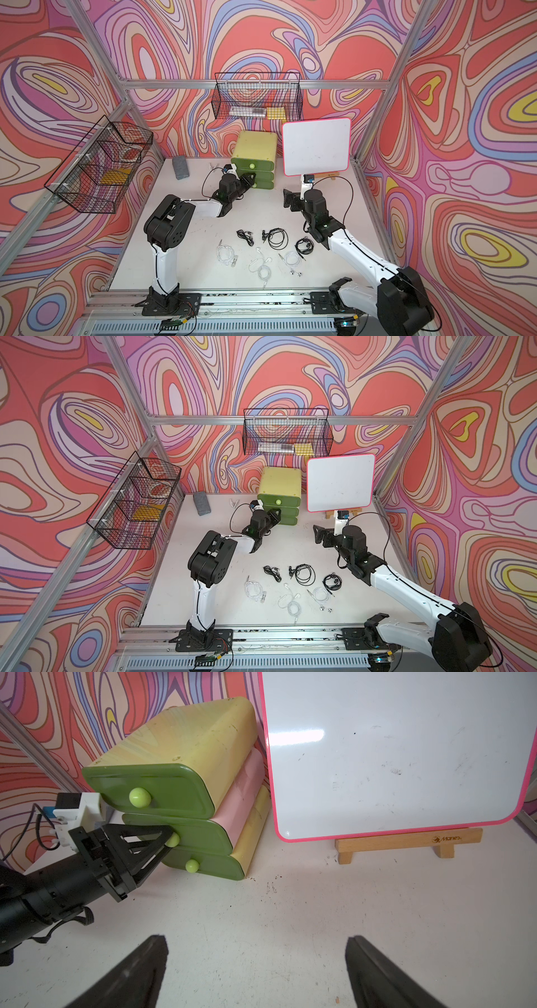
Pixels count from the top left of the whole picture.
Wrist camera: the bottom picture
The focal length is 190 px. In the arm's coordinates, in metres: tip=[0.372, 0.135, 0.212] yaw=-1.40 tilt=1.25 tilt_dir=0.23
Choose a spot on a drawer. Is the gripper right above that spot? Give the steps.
Drawer: at (186, 739)
Going straight down, the gripper lands at: (287, 1002)
Offset right in the image ≈ -0.091 m
Offset up in the image ≈ 0.222 m
Image right, in the arm's axes = (cos(yaw), sin(yaw)) = (cos(-1.40), sin(-1.40)) = (0.170, -0.985)
Image up, in the arm's axes = (-sin(yaw), cos(yaw)) = (0.985, 0.170)
Move = offset right × image right + offset up × image up = -0.091 × (0.170, -0.985) + 0.222 × (0.985, 0.170) = (0.203, 0.127) m
Goal = tip + move = (0.372, 0.135) + (0.203, 0.127) = (0.575, 0.262) m
Length of the move = √(0.203² + 0.127²) = 0.239 m
Lined up (within 0.02 m)? 0.239 ≥ 0.02, so no
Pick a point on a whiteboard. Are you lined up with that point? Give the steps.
Whiteboard: at (407, 759)
Going straight down, the gripper lands at: (287, 1002)
Offset right in the image ≈ 0.208 m
Offset up in the image ≈ 0.240 m
Image right, in the arm's axes = (cos(yaw), sin(yaw)) = (cos(-1.40), sin(-1.40)) = (0.170, -0.985)
Image up, in the arm's axes = (-sin(yaw), cos(yaw)) = (0.985, 0.170)
Move = offset right × image right + offset up × image up = 0.208 × (0.170, -0.985) + 0.240 × (0.985, 0.170) = (0.272, -0.164) m
Goal = tip + move = (0.372, 0.135) + (0.272, -0.164) = (0.644, -0.029) m
Length of the move = √(0.272² + (-0.164)²) = 0.318 m
Lined up (within 0.02 m)? 0.318 ≥ 0.02, so no
